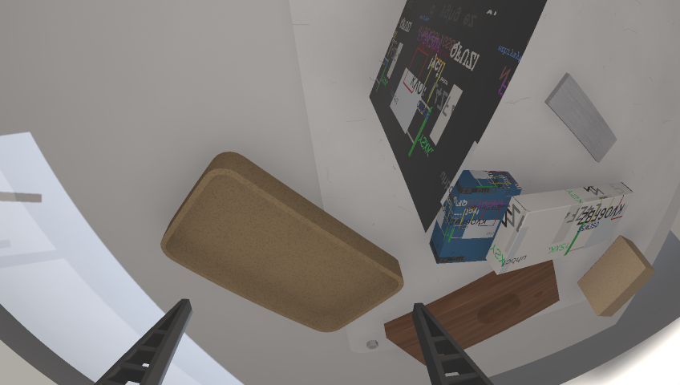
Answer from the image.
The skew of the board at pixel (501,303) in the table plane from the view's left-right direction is 35°.
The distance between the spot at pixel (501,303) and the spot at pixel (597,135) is 18 centimeters.
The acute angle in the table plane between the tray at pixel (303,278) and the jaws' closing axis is 41°.
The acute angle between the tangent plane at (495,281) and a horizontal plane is 89°.
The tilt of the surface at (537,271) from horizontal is 0°.
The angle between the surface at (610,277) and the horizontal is 90°.
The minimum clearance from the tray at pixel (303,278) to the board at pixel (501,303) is 5 centimeters.
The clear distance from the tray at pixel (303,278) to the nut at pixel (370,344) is 6 centimeters.
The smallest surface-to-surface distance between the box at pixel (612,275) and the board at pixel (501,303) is 3 centimeters.
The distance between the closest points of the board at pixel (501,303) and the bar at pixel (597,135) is 8 centimeters.
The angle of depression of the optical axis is 55°.
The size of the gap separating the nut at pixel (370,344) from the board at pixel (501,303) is 2 centimeters.
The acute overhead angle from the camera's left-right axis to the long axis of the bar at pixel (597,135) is 31°.
